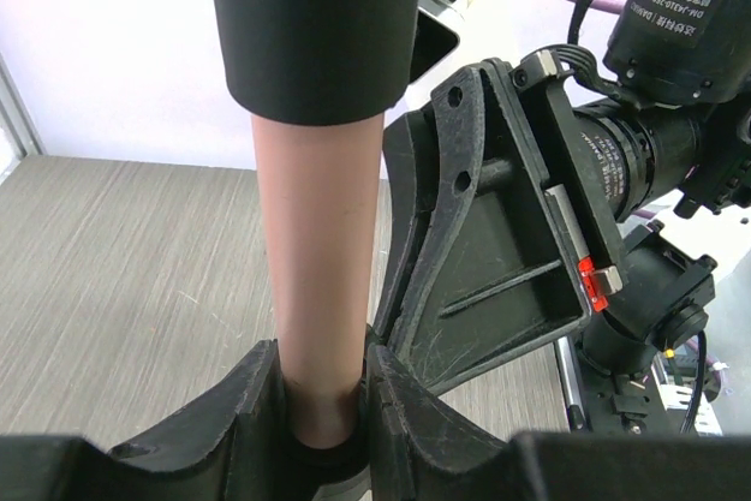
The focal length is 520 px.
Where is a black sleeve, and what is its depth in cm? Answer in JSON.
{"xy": [316, 53], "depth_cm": 6.4}
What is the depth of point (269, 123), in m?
0.073
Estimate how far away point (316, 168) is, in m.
0.076
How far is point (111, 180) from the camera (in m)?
0.704
